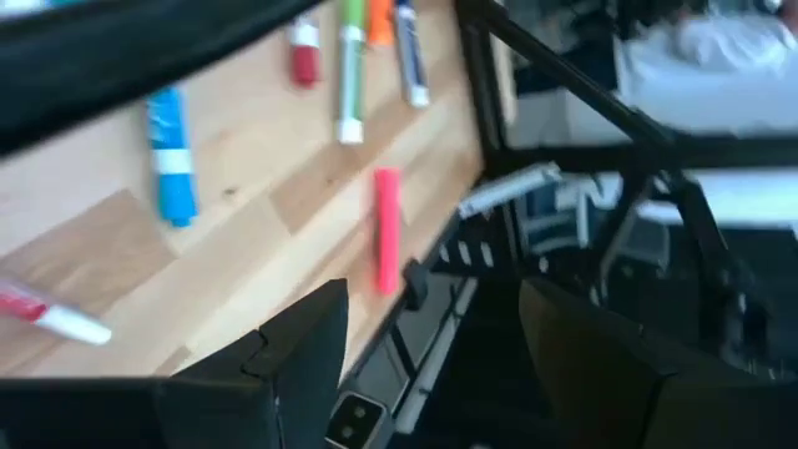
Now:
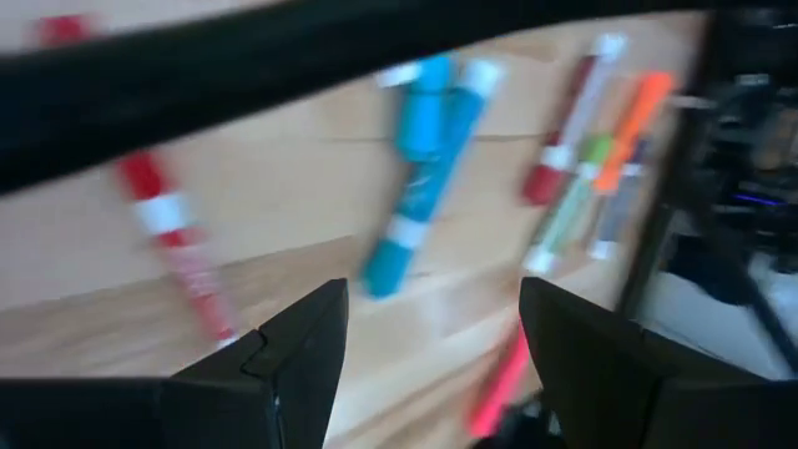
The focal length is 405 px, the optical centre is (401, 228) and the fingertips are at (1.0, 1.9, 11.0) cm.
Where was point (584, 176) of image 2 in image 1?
[351, 40]
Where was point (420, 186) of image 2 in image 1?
[159, 117]
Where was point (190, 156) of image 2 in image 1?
out of view
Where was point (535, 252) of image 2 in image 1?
[340, 126]
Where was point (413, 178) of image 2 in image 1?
[147, 112]
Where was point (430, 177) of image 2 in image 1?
[163, 105]
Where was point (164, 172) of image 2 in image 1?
out of view
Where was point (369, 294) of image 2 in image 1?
[173, 227]
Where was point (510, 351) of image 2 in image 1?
[381, 213]
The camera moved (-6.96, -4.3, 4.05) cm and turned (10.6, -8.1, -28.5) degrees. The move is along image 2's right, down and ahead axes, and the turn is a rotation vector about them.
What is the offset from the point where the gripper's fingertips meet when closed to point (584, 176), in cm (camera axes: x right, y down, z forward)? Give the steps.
Match in image 1: (351, 40)
Lens distortion: small
Without the rotation = (351, 40) rotated by (-10.6, 8.1, 28.5) degrees = (480, 134)
Shift in x = 480 - 584 = -104 px
Pixels from centre = 480 - 401 = 79 px
Depth = (focal length × move right - pixels from centre × move ahead) / shift = (405 × (-6.96) - 79 × 4.05) / (-104) = (-2818.8 - 319.95) / (-104) = -3138.75 / (-104) = 30.2 cm
Right of the camera = (x - centre x) × depth / focal length = (584 - 401) × 30.2 / 405 = 13.6 cm
Down from the camera = (y - centre y) × depth / focal length = (176 - 228) × 30.2 / 405 = -3.9 cm
From the fingertips = (right, down, depth) - fingertips = (13.6, -3.9, 30.2) - (1.0, 1.9, 11.0) = (12.6, -5.8, 19.2) cm
Between the fingers? no
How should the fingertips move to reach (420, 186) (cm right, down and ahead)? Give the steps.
Match in image 1: (159, 117)
Lens distortion: small
Without the rotation = (159, 117) rotated by (-10.6, 8.1, 28.5) degrees = (294, 119)
Shift in x = 294 - 420 = -126 px
Pixels from centre = 294 - 401 = -107 px
Depth = (focal length × move right - pixels from centre × move ahead) / shift = (405 × (-6.96) - (-107) × 4.05) / (-126) = (-2818.8 - (-433.35)) / (-126) = -2385.45 / (-126) = 18.9 cm
Right of the camera = (x - centre x) × depth / focal length = (420 - 401) × 18.9 / 405 = 0.9 cm
Down from the camera = (y - centre y) × depth / focal length = (186 - 228) × 18.9 / 405 = -2.0 cm
From the fingertips = (right, down, depth) - fingertips = (0.9, -2.0, 18.9) - (1.0, 1.9, 11.0) = (-0.1, -3.9, 7.9) cm
Between the fingers? no
